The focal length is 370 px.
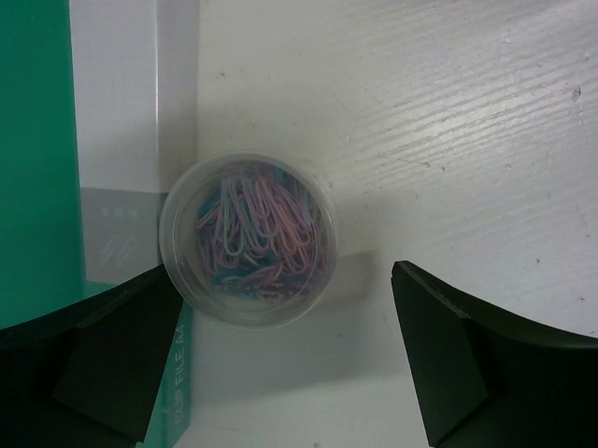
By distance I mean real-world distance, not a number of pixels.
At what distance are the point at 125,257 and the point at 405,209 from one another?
0.120 metres

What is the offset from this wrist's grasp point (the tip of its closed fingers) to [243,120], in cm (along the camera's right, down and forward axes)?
(-1.9, -6.2, 0.5)

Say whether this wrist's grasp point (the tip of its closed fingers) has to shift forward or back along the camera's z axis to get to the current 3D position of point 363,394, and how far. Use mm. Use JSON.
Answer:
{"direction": "forward", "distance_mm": 29}

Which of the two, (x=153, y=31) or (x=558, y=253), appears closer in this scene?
(x=153, y=31)

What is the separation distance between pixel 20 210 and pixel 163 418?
11.1 cm

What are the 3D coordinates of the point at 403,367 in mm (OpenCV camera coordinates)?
(49, 66, 174)

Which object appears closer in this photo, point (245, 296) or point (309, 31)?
point (245, 296)

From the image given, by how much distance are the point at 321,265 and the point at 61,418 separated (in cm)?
7.6

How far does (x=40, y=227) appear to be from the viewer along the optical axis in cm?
15.3

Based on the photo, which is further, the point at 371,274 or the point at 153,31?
the point at 371,274

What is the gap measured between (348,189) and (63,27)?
126 mm

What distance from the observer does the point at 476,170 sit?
0.499 feet

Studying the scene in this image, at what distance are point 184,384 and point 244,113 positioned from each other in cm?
13.0

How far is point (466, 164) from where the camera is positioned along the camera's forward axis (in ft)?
0.499

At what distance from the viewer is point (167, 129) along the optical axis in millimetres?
142

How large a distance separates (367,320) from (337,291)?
0.020 meters

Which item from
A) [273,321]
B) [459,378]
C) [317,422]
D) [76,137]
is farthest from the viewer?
[317,422]

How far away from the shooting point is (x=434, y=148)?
0.497ft

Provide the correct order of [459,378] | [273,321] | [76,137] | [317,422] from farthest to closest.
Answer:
[317,422] → [76,137] → [273,321] → [459,378]

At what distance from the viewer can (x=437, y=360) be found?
101 mm

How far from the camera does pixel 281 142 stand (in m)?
0.155

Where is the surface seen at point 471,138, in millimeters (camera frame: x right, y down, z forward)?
(70, -37, 150)

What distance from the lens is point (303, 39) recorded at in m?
0.146

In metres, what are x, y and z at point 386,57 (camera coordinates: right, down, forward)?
(0.034, -0.069, 0.145)

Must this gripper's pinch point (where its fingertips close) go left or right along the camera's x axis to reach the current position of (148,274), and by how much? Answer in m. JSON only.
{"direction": "left", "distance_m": 0.047}

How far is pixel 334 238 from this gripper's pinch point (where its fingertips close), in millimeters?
27

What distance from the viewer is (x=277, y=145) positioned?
0.156 m
